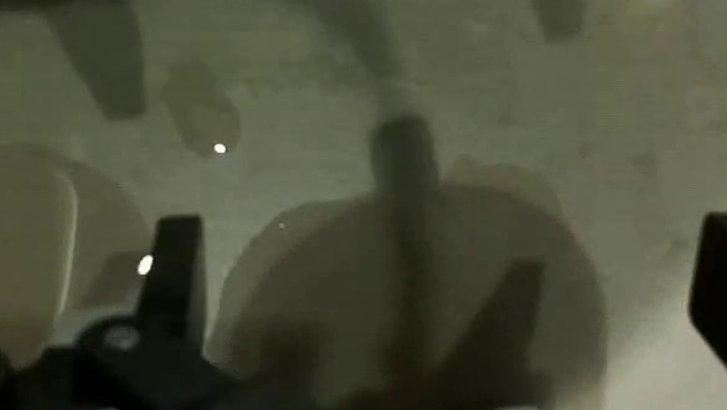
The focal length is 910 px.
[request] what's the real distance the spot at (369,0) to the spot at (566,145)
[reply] That's roughly 0.057 m.
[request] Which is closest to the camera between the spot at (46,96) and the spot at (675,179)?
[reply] The spot at (46,96) is nearer the lens.
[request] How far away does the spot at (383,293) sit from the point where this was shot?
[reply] Approximately 0.211 m.
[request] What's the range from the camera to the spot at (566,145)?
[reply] About 0.206 m from the camera.
